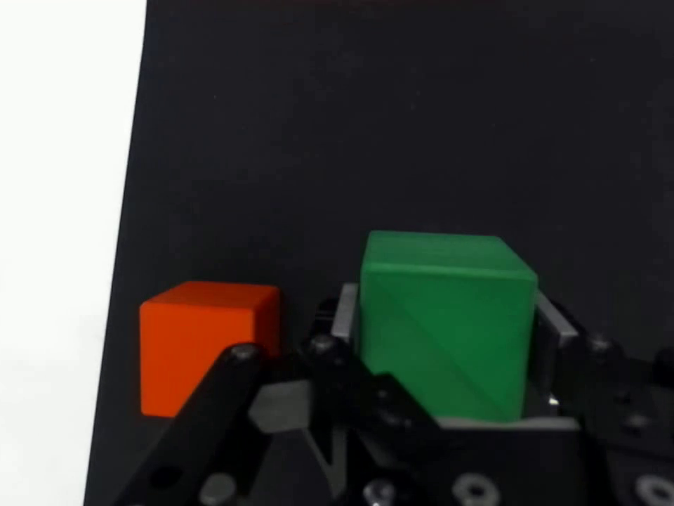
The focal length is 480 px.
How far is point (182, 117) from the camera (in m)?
0.240
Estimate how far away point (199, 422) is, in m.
0.096
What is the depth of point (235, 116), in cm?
23.7
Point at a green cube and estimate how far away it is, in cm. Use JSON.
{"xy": [446, 337], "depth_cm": 14.4}
